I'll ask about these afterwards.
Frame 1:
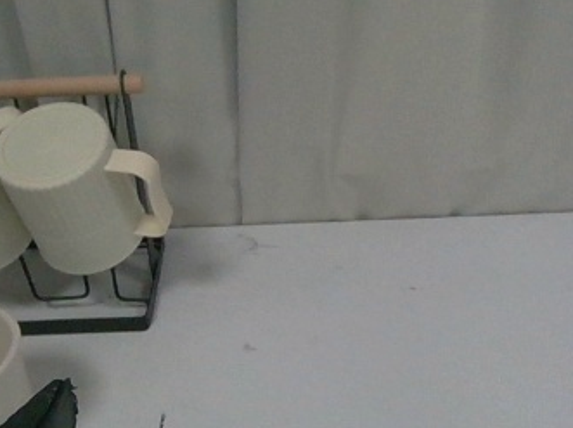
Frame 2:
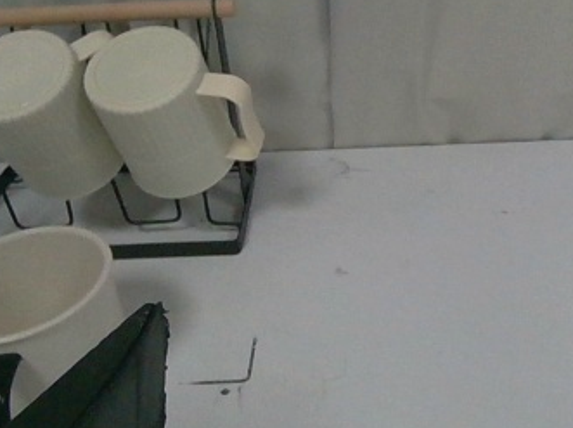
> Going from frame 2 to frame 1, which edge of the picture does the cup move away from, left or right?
right
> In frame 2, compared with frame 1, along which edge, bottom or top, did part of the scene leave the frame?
top
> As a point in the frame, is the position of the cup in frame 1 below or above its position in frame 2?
below
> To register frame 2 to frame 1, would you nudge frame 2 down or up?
down
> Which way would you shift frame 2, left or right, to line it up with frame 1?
left
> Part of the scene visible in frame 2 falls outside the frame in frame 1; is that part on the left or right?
left
